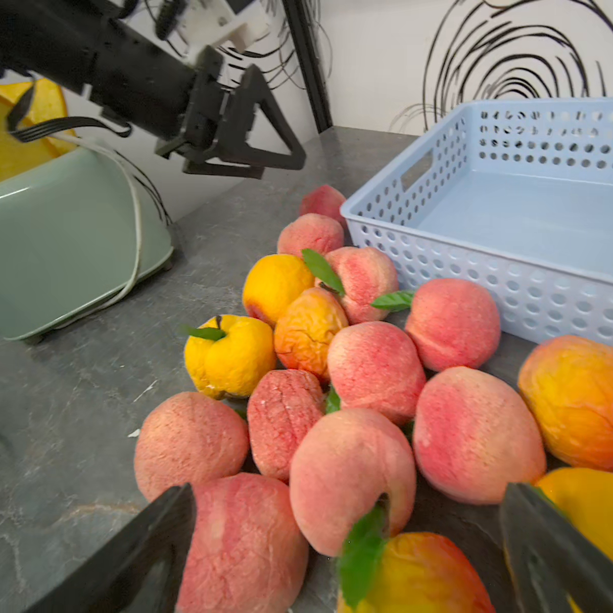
### Seen in the photo, is the red peach @ (353,463) positioned left or right of the pink peach @ (192,443)?
right

### To put the pink peach @ (192,443) where the basket @ (553,201) is, should it go right or left in the photo?
right

### The red peach @ (353,463) stays put; to reach it, must the basket @ (553,201) move farther from the camera or closer to it?
closer

### Is the basket @ (553,201) closer to the camera or farther from it than the pink peach @ (192,443)?
farther

### For the gripper to move toward the basket @ (553,201), is the correct image-space direction up or down?
up

